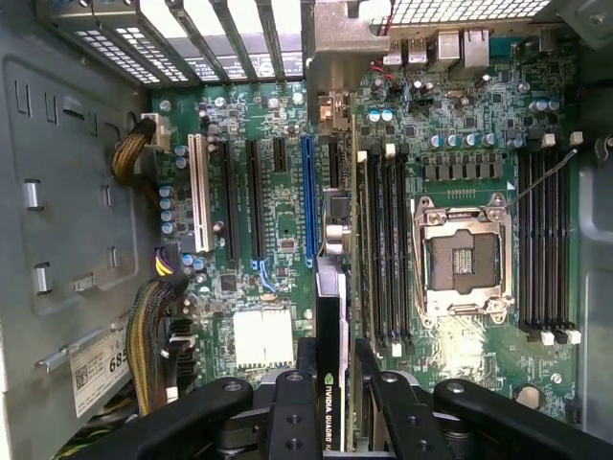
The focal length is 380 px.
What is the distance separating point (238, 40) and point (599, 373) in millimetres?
343

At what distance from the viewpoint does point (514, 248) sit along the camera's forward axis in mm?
294

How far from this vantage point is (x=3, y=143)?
154 millimetres

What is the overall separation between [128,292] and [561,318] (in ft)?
1.051

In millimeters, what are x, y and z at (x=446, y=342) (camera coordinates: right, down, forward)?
(110, 86, 298)

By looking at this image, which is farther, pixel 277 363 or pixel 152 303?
pixel 277 363

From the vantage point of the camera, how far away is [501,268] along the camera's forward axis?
28.9 cm

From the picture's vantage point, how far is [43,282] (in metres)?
0.171

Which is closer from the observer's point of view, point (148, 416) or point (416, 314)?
point (148, 416)

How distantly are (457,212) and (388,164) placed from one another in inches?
2.54

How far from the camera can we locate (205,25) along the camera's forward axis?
0.191m

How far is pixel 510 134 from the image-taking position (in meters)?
0.282

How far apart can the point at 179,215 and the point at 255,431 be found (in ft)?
0.709

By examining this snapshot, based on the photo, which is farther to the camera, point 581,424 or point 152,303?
point 581,424

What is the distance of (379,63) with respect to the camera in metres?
0.266

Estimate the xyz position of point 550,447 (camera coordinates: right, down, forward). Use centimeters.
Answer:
(5.2, 4.6, 8.0)

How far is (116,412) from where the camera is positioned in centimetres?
22.8

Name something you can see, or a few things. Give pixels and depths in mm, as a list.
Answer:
- case floor (95, 368): 212 mm
- motherboard (278, 240): 290 mm
